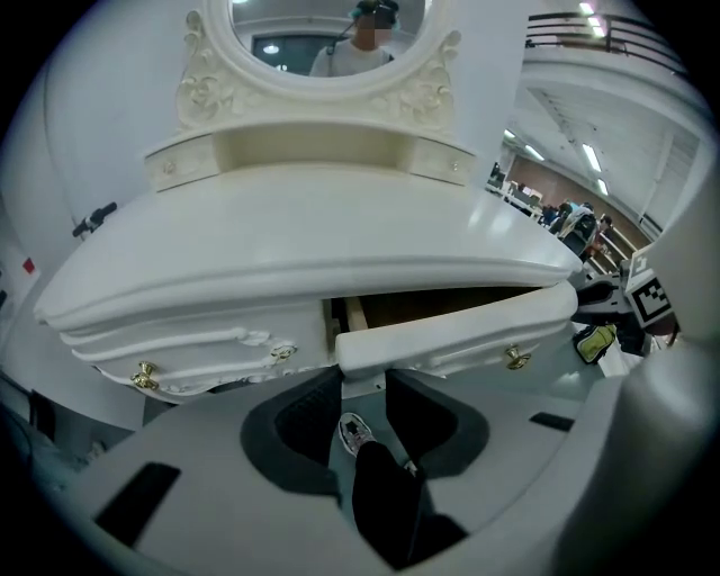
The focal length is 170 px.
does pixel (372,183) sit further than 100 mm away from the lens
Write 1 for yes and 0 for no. 1
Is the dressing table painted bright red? No, the dressing table is white.
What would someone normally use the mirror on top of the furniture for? Looking at their own reflection.
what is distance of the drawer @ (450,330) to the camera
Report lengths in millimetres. 96
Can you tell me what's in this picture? A fisheye view shows a white, ornate dressing table with a mirror and a drawer pulled partly open, with a black-tipped gripper in front of it and a large indoor workspace behind.
